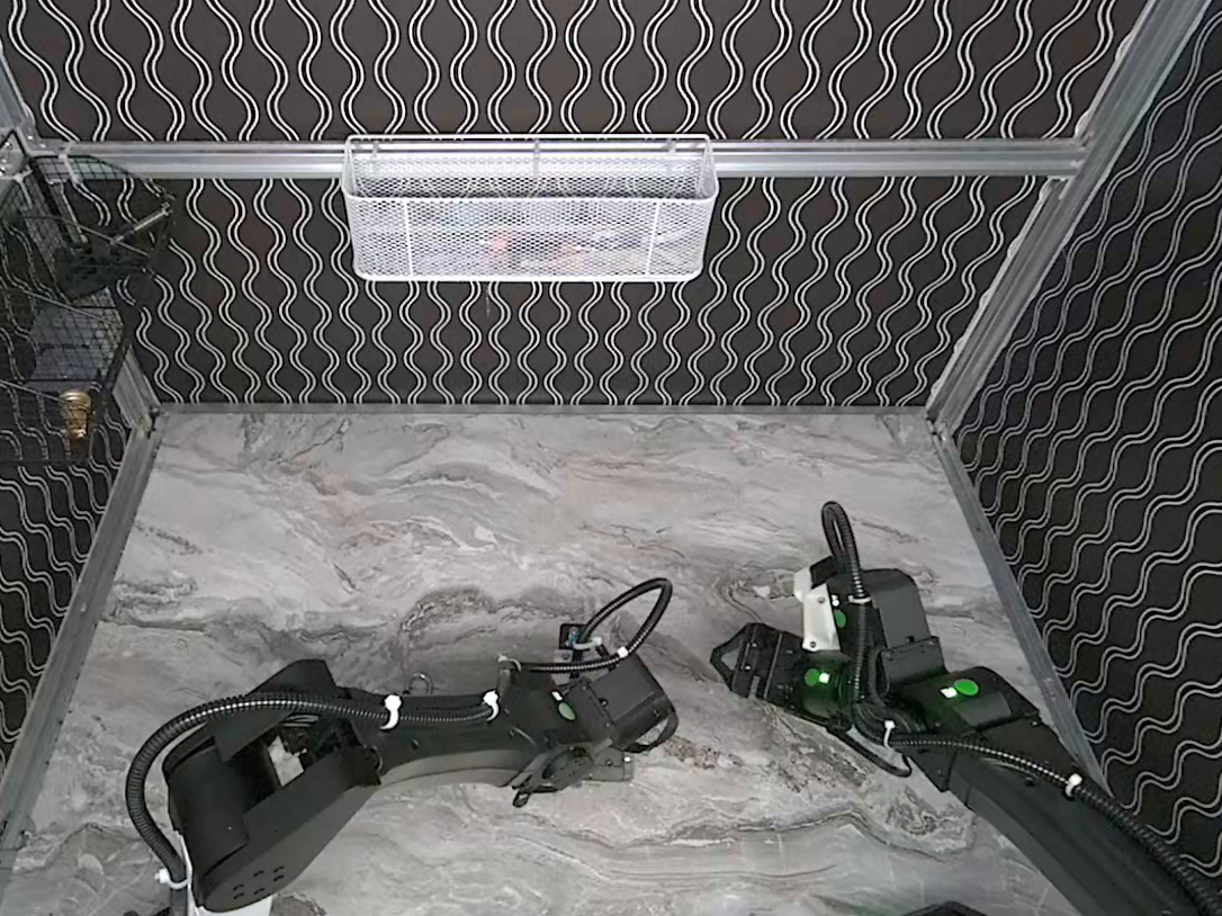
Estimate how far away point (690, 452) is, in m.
1.180
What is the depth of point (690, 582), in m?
1.044
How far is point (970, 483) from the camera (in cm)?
119.7
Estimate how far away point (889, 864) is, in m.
0.840
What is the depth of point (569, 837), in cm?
85.2
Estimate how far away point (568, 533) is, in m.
1.089
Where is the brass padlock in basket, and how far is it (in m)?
(75, 404), 0.828 m
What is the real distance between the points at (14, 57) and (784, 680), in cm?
98.4
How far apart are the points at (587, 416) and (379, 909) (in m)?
0.700
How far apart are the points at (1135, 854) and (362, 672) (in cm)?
71.5
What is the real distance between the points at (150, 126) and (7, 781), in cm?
75.2
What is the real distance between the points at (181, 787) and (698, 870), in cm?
54.7
